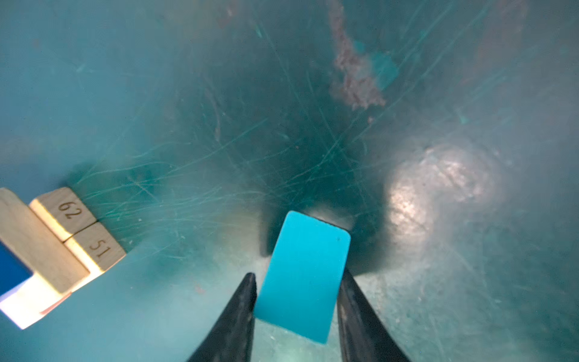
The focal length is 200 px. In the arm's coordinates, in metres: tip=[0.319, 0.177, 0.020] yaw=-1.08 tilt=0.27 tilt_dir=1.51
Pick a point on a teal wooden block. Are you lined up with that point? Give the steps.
Teal wooden block: at (305, 269)
Going straight down, the gripper lands at: (288, 282)
Offset right in the picture ≈ 0.008 m
Offset up in the picture ≈ 0.016 m
Picture right, in the arm's axes = (cos(yaw), sin(yaw)) = (cos(-1.08), sin(-1.08)) = (0.471, -0.882)
Picture up, in the arm's axes = (-sin(yaw), cos(yaw)) = (0.882, 0.471)
Move = offset right × picture right + offset up × picture up = 0.008 × (0.471, -0.882) + 0.016 × (0.882, 0.471) = (0.018, 0.000) m
Goal = tip + move = (0.319, 0.177) + (0.018, 0.000) = (0.337, 0.177) m
Length of the move = √(0.018² + 0.000²) = 0.018 m
Lined up (within 0.02 m)? 0.018 < 0.02, so yes
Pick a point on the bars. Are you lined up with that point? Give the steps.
Bars: at (74, 228)
Going straight down, the gripper lands at: (288, 282)
Offset right in the picture ≈ -0.120 m
Offset up in the picture ≈ 0.011 m
Picture right, in the arm's axes = (cos(yaw), sin(yaw)) = (cos(-1.08), sin(-1.08)) = (0.471, -0.882)
Picture up, in the arm's axes = (-sin(yaw), cos(yaw)) = (0.882, 0.471)
Move = offset right × picture right + offset up × picture up = -0.120 × (0.471, -0.882) + 0.011 × (0.882, 0.471) = (-0.047, 0.111) m
Goal = tip + move = (0.319, 0.177) + (-0.047, 0.111) = (0.272, 0.288) m
Length of the move = √((-0.047)² + 0.111²) = 0.121 m
Lined up (within 0.02 m)? 0.121 ≥ 0.02, so no
